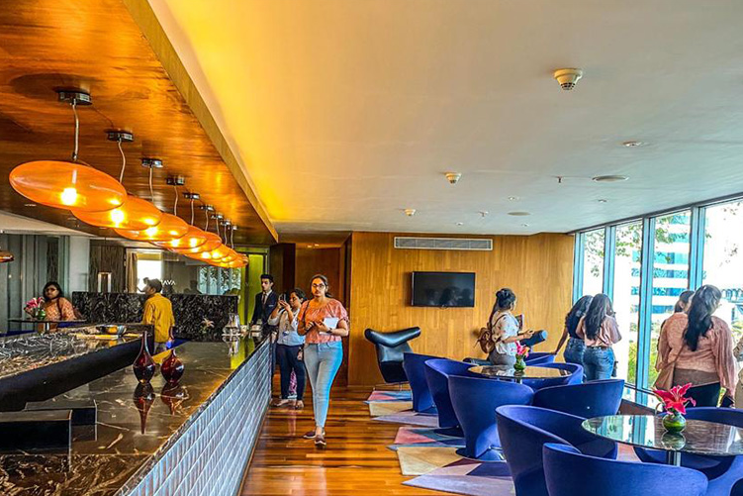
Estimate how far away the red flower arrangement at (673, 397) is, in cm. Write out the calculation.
Endpoints: (658, 399), (692, 399)
Actual size: about 18.5 cm
Size in pixels = 692 - 658 = 34 px
Focal length: about 640 px
Distance from the camera = focal length * actual size / size in pixels = 640 * 18.5 / 34 = 348.2 cm
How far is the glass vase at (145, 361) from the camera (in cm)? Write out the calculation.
Endpoints: (147, 333), (133, 374)
Actual size: about 23.3 cm
Size in pixels = sqrt((147 - 133)^2 + (374 - 333)^2) = 43 px
Distance from the camera = focal length * actual size / size in pixels = 640 * 23.3 / 43 = 346.8 cm
